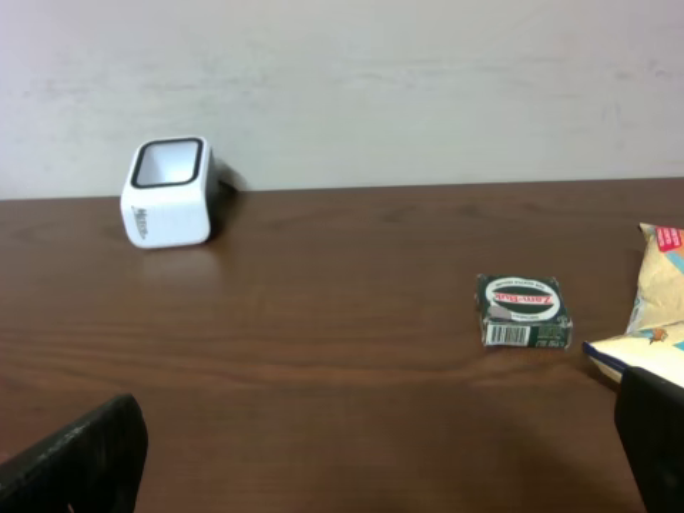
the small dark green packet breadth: 2.5 in
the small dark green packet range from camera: 13.3 in
